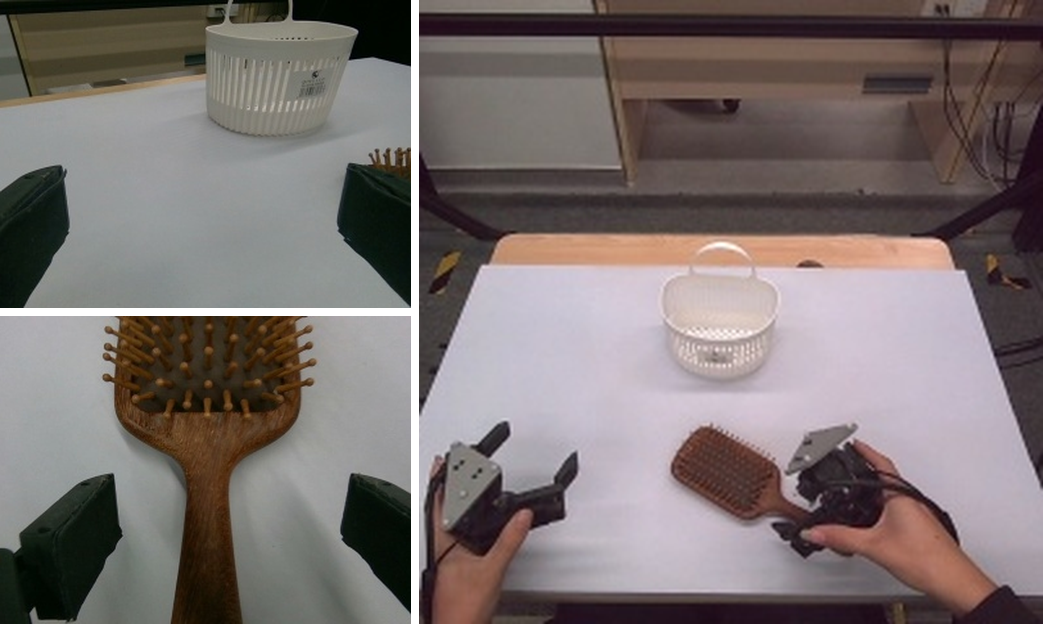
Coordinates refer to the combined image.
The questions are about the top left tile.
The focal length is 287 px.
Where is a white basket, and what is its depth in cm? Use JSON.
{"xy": [278, 79], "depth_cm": 27.4}
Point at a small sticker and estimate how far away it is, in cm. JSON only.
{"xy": [312, 86], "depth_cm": 28.4}
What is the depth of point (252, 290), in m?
0.160
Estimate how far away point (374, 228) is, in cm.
7.6
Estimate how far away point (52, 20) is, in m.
1.238
